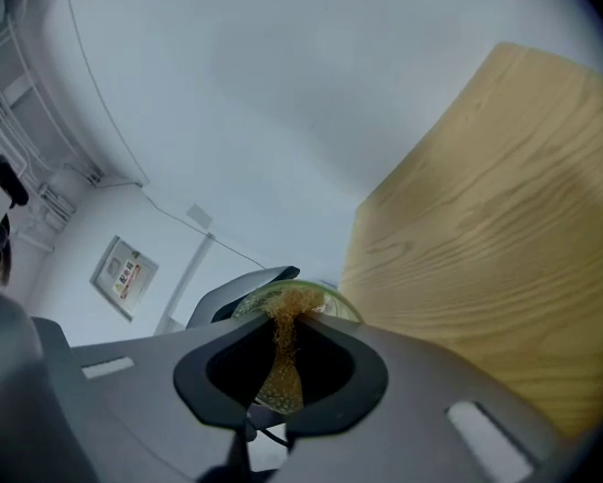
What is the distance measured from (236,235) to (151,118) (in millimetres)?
932

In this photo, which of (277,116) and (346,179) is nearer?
(277,116)

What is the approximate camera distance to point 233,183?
0.737 meters

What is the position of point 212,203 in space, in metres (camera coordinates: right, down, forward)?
(-0.579, -0.245, 0.968)

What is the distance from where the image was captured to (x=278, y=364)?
0.329 feet

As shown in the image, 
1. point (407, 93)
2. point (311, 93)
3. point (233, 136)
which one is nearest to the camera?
point (407, 93)

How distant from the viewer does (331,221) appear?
731 millimetres

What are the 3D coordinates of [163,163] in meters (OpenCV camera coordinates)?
(-0.836, -0.470, 0.748)

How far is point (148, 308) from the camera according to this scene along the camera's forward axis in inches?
32.98

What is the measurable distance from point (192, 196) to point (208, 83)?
838mm

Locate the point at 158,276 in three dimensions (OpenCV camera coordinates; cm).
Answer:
(-100.9, 27.0, 92.8)

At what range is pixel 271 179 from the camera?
2.083ft

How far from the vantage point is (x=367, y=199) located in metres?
0.545

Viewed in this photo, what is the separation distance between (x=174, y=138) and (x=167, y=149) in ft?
0.459

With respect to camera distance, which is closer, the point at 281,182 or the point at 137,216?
the point at 281,182

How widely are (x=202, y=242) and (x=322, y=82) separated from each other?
1179 mm

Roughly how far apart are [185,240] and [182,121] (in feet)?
2.772

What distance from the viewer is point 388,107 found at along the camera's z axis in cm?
28.7

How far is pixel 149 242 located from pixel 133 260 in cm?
20.5

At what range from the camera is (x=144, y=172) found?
35.35 inches

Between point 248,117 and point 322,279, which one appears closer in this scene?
point 248,117

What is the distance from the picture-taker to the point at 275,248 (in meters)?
1.204

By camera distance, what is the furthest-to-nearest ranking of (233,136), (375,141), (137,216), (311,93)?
(137,216)
(233,136)
(375,141)
(311,93)
